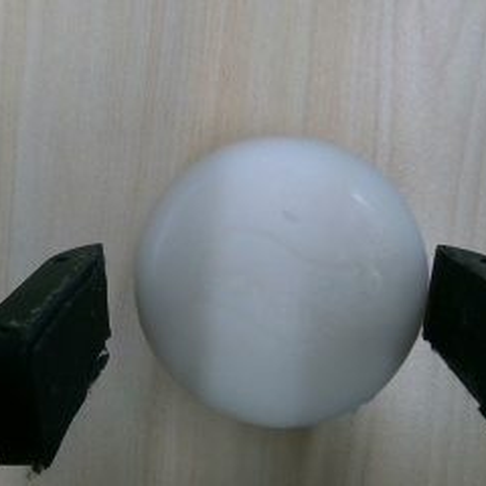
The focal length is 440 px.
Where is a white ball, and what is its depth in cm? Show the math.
Position in the image: (284, 272)
Endpoints: (136, 282), (426, 282)
Size in pixels = 426 - 136 = 290 px
Physical size ≈ 6.2 cm
Depth = focal length × physical size / size in pixels = 440 × 6.2 / 290 = 9.4 cm
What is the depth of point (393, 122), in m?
0.125
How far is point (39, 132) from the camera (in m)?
0.127
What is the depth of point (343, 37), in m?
0.124
